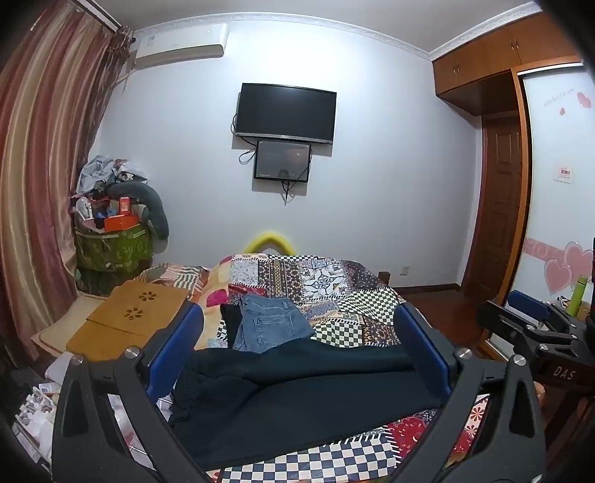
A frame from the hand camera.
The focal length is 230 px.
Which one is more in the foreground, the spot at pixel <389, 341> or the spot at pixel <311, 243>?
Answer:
the spot at pixel <389, 341>
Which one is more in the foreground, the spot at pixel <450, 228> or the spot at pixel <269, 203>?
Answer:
the spot at pixel <269, 203>
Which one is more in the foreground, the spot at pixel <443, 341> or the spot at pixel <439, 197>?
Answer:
the spot at pixel <443, 341>
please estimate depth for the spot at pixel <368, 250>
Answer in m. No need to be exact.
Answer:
1.9 m
